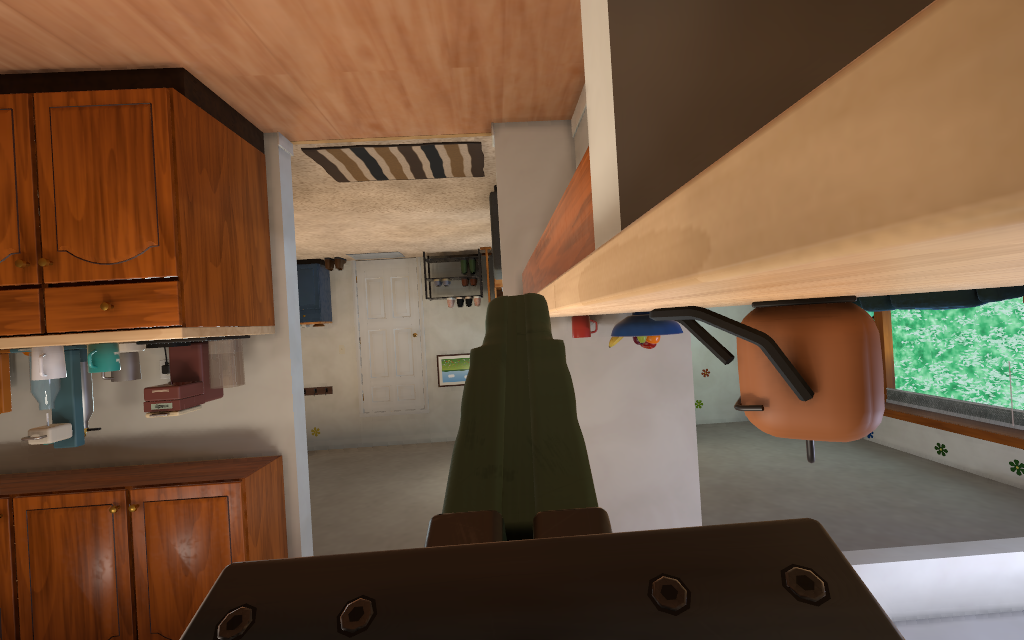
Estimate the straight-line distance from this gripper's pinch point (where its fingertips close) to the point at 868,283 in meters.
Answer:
0.212

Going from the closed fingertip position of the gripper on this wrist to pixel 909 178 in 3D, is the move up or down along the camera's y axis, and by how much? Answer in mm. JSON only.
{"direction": "up", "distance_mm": 22}

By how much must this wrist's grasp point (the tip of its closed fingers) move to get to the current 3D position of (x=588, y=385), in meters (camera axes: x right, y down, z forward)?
(0.352, 0.305, 1.900)

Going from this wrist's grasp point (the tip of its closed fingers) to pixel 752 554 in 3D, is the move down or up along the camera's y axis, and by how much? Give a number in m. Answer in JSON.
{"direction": "down", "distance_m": 0.030}

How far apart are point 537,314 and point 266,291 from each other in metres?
2.120

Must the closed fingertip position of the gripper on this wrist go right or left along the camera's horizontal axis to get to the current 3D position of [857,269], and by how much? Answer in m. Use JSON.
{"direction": "right", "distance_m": 0.101}

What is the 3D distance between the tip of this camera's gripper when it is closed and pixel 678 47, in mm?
346

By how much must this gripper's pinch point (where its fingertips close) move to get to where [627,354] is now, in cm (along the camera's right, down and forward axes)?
(53.4, 16.2, 190.7)

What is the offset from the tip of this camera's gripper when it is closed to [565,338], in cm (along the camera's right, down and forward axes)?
(24.5, 8.7, 189.8)

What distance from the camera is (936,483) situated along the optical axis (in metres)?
3.645

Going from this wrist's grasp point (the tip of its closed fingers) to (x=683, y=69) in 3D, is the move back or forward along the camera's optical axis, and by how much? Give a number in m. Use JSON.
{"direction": "forward", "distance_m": 0.215}

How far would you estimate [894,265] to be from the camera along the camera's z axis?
12.7 centimetres

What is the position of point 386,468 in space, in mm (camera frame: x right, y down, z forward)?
(-1371, 1623, 4883)

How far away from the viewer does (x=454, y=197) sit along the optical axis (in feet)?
10.586

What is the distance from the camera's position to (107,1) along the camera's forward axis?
1.197m

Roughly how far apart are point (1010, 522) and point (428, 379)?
5301mm

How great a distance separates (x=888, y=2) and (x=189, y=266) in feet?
5.799

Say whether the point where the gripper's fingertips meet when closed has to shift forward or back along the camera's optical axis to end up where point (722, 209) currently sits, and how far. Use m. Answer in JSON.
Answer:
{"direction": "back", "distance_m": 0.032}

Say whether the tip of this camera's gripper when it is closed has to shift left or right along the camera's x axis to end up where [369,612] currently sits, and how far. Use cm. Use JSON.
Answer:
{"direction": "left", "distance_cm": 2.0}

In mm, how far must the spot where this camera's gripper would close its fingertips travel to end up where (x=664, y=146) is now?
289
